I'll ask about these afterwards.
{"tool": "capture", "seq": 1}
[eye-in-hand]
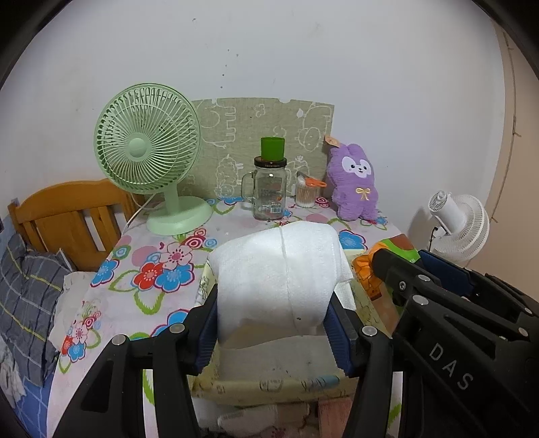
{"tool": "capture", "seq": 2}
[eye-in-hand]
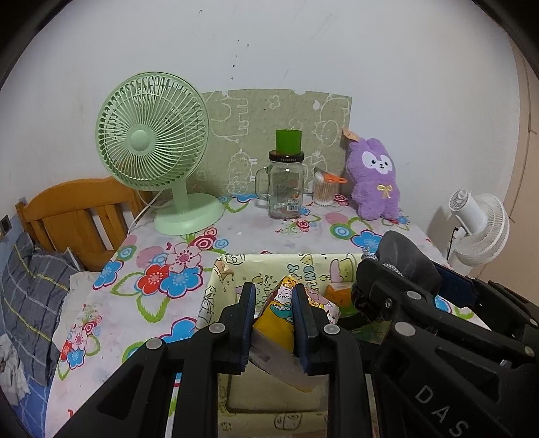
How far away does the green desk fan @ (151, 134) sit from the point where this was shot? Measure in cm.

25.1

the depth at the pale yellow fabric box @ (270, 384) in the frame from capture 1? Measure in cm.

11.9

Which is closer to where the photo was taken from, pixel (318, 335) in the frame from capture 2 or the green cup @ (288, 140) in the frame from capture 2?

pixel (318, 335) in the frame from capture 2

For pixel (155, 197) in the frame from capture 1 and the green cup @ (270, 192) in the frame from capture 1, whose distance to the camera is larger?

pixel (155, 197) in the frame from capture 1

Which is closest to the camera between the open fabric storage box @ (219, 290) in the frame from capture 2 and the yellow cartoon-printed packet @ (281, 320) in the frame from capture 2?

yellow cartoon-printed packet

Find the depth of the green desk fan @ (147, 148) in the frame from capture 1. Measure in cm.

28.1

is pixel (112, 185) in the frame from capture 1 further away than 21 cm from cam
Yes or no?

yes

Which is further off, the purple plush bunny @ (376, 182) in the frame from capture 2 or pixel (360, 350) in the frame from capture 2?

purple plush bunny @ (376, 182) in the frame from capture 2

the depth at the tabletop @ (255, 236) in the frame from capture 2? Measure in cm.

40.8

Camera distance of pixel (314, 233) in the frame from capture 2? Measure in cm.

41.3

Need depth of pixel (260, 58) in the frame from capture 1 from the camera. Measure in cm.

38.4

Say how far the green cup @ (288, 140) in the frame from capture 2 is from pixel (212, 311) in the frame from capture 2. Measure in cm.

33.6

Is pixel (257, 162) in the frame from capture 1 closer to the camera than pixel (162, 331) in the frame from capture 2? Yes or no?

no

